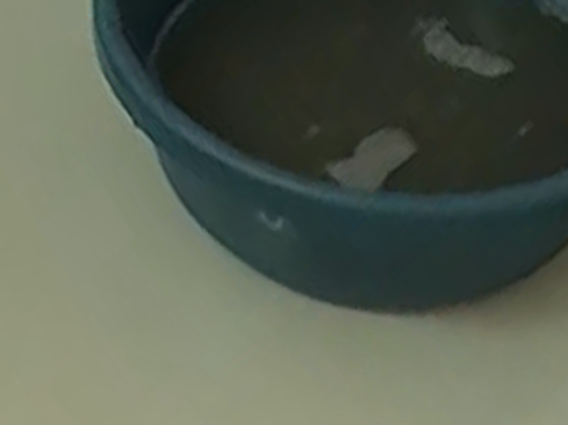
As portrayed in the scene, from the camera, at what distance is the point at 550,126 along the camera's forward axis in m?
0.684

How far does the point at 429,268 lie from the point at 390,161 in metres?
0.081

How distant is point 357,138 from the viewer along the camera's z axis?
27.24 inches

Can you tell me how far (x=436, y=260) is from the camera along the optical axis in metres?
0.615

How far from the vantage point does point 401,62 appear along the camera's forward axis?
72.8 cm

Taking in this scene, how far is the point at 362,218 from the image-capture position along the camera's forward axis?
0.578 meters

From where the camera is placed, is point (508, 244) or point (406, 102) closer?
point (508, 244)

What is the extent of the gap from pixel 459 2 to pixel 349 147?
139 millimetres

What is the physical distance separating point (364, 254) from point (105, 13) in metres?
0.176

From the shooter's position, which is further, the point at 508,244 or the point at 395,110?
the point at 395,110

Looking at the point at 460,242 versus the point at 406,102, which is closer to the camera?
the point at 460,242

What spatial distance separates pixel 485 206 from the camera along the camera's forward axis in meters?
0.574

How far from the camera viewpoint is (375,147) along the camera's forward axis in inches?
27.07

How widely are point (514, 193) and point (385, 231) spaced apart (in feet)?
0.210

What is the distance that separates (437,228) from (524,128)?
5.45 inches

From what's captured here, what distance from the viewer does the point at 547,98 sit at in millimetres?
697

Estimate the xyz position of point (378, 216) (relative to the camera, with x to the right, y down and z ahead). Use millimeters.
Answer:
(44, 2, 572)

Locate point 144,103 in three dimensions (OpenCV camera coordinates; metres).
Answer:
(-0.069, -0.054, 0.615)

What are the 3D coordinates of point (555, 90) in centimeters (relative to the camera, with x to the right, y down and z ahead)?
(15.7, -7.1, 69.9)

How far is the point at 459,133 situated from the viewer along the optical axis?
0.689 m

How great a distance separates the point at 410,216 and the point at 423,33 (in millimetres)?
206
